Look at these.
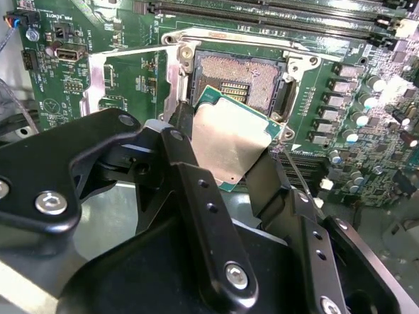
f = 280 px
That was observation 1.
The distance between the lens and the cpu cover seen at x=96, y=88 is 0.142 m.
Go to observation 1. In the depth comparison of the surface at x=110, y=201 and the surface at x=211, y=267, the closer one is the surface at x=211, y=267.
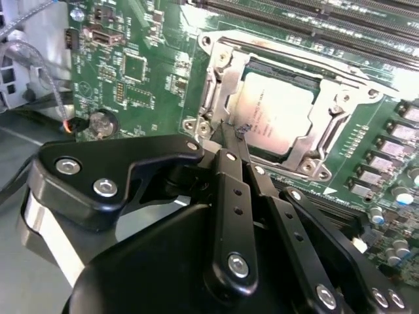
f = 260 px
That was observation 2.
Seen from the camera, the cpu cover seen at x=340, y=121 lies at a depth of 0.142 m.
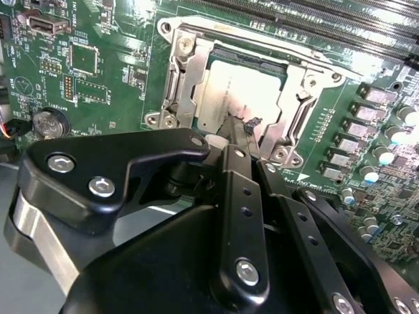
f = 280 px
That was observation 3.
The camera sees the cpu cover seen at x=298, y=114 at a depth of 0.157 m.
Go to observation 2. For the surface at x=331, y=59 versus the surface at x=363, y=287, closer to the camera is the surface at x=363, y=287.
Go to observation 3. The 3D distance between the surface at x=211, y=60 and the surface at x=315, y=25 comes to 0.054 m.
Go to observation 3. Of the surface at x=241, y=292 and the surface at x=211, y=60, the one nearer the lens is the surface at x=241, y=292.
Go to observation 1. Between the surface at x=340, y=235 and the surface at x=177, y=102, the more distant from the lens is the surface at x=177, y=102.
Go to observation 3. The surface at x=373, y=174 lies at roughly 0.167 m from the camera.
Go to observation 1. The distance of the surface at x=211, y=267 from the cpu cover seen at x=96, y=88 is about 0.116 m.
